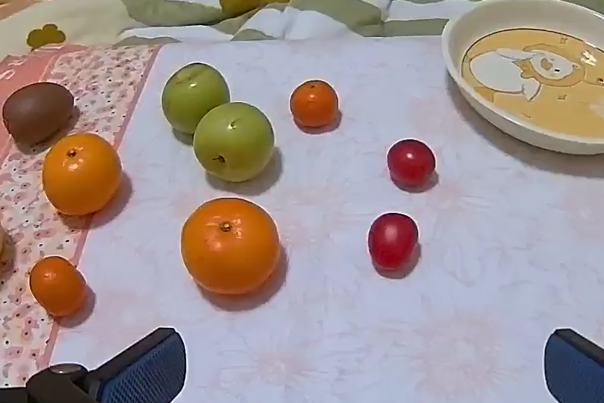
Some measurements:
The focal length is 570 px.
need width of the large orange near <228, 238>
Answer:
Probably around 2.2 in.
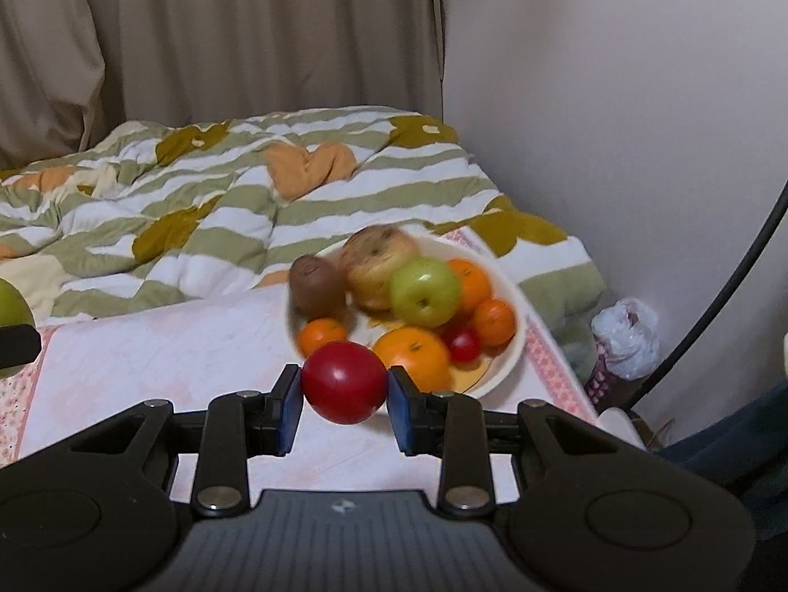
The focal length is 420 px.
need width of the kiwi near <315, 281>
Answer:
Probably around 1.7 in.
